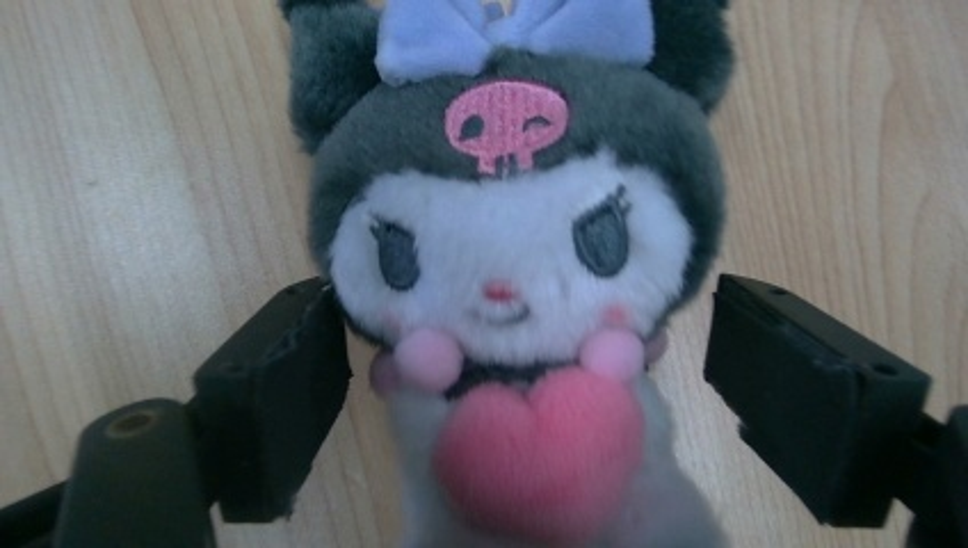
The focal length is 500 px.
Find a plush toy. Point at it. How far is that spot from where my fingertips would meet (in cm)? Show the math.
Where the fingertips would meet: at (522, 302), depth: about 11.2 cm
Plush toy: at (498, 117), depth: about 6.5 cm
Forward = object depth - fingertip depth = 6.5 - 11.2 = -4.7 cm
Right of the fingertips: about -0.7 cm
Down from the fingertips: about -2.7 cm
Total distance = sqrt(forward^2 + right^2 + down^2) = sqrt((-4.7)^2 + (-0.7)^2 + (-2.7)^2) = 5.5 cm
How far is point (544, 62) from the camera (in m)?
0.067
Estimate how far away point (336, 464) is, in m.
0.117
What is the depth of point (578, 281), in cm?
6.4
